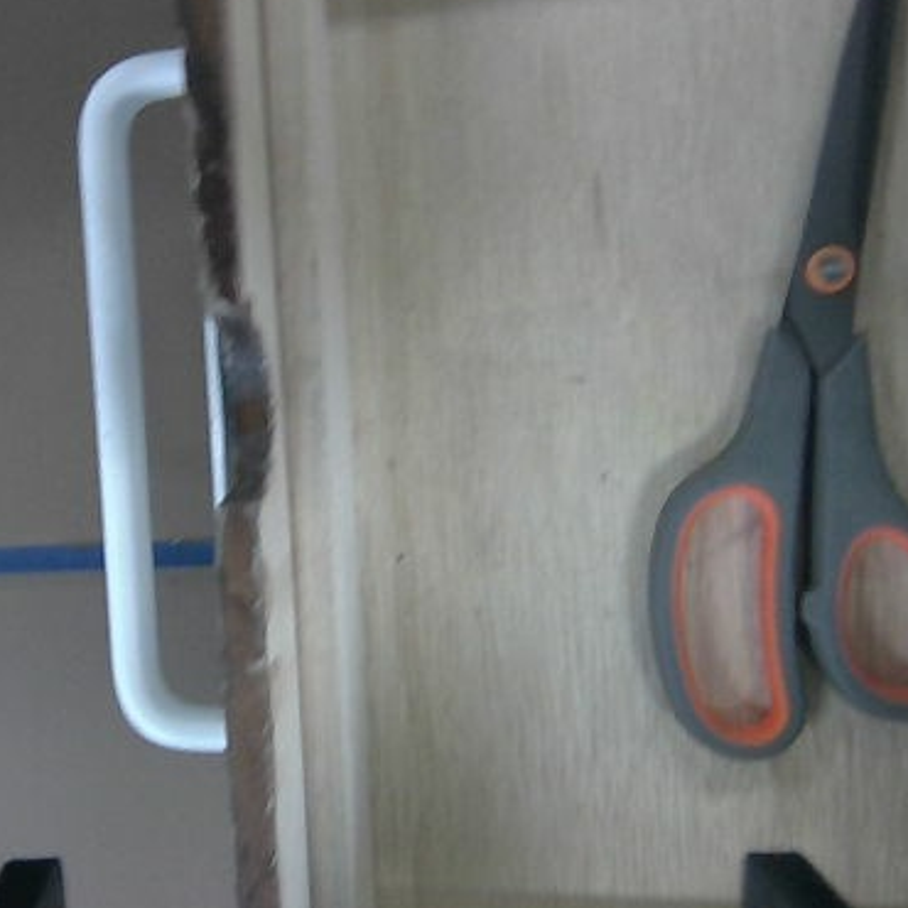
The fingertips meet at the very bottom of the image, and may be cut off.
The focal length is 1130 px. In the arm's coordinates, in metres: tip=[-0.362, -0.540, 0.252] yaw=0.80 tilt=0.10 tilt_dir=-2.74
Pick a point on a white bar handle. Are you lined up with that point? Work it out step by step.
White bar handle: at (168, 720)
Where the gripper would land: (404, 658)
Error right in the image ≈ -0.057 m
Error up in the image ≈ -0.008 m
Image right, in the arm's axes = (cos(yaw), sin(yaw)) = (cos(0.80), sin(0.80)) = (0.697, 0.717)
Image up, in the arm's axes = (-sin(yaw), cos(yaw)) = (-0.717, 0.697)
Move = error right × image right + error up × image up = -0.057 × (0.697, 0.717) + (-0.008) × (-0.717, 0.697) = (-0.034, -0.046) m
Goal = tip + move = (-0.362, -0.540) + (-0.034, -0.046) = (-0.396, -0.586) m
Distance to move = √((-0.034)² + (-0.046)²) = 0.057 m
Lined up (within 0.02 m)? 0.057 ≥ 0.02, so no
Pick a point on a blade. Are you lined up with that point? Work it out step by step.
Blade: at (823, 288)
Where the gripper would land: (404, 658)
Error right in the image ≈ 0.099 m
Error up in the image ≈ 0.093 m
Image right, in the arm's axes = (cos(yaw), sin(yaw)) = (cos(0.80), sin(0.80)) = (0.697, 0.717)
Image up, in the arm's axes = (-sin(yaw), cos(yaw)) = (-0.717, 0.697)
Move = error right × image right + error up × image up = 0.099 × (0.697, 0.717) + 0.093 × (-0.717, 0.697) = (0.002, 0.136) m
Goal = tip + move = (-0.362, -0.540) + (0.002, 0.136) = (-0.360, -0.404) m
Distance to move = √(0.002² + 0.136²) = 0.136 m
Lined up (within 0.02 m)? 0.136 ≥ 0.02, so no
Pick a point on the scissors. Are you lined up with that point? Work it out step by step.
Scissors: at (899, 622)
Where the gripper would land: (404, 658)
Error right in the image ≈ 0.120 m
Error up in the image ≈ 0.012 m
Image right, in the arm's axes = (cos(yaw), sin(yaw)) = (cos(0.80), sin(0.80)) = (0.697, 0.717)
Image up, in the arm's axes = (-sin(yaw), cos(yaw)) = (-0.717, 0.697)
Move = error right × image right + error up × image up = 0.120 × (0.697, 0.717) + 0.012 × (-0.717, 0.697) = (0.075, 0.094) m
Goal = tip + move = (-0.362, -0.540) + (0.075, 0.094) = (-0.287, -0.446) m
Distance to move = √(0.075² + 0.094²) = 0.120 m
Lined up (within 0.02 m)? 0.120 ≥ 0.02, so no
